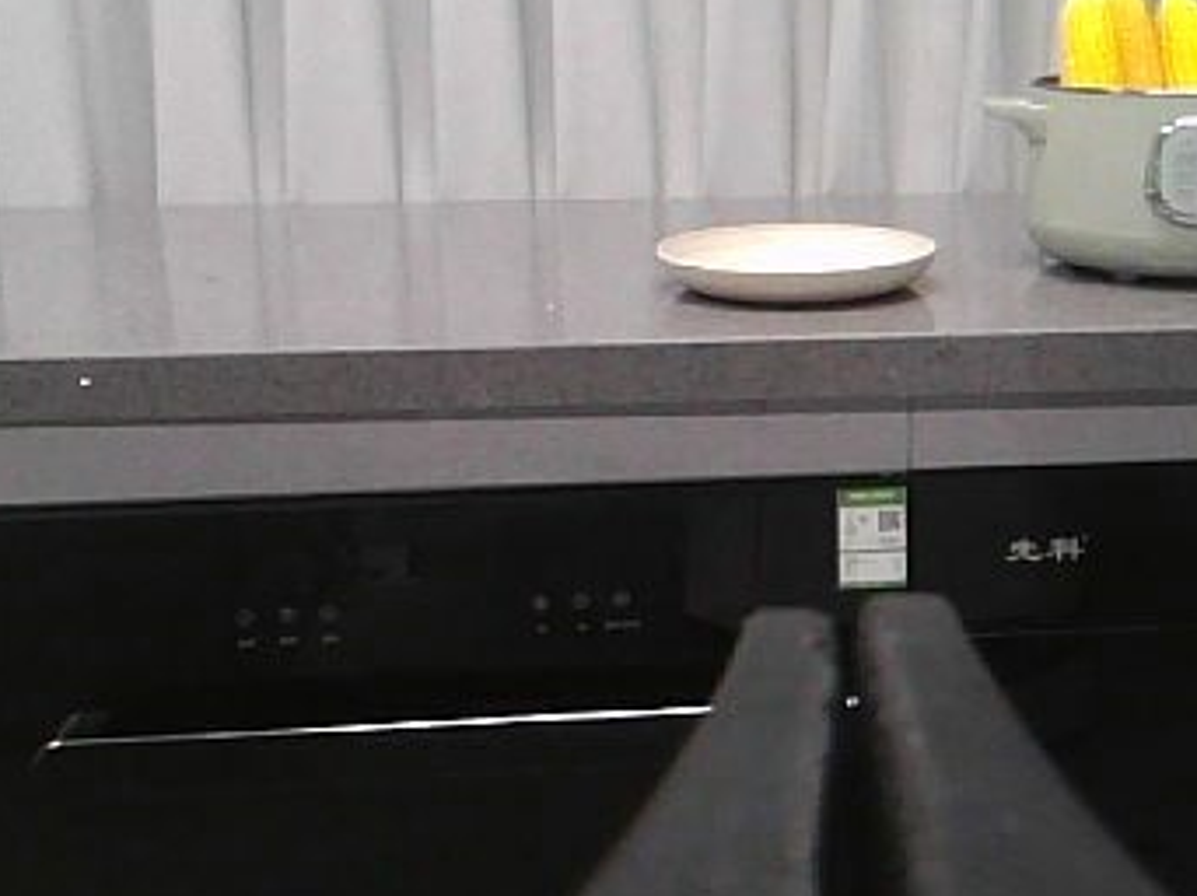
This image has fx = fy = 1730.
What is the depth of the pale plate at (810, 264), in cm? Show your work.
Actual size ≈ 17.4 cm
Opposite edges: (663, 264), (925, 264)
Size in pixels = 925 - 663 = 262 px
Depth = focal length * actual size / size in pixels = 1730 * 17.4 / 262 = 114.9 cm
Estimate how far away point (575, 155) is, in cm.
164.1
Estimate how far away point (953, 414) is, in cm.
106.7
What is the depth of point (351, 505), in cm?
104.0
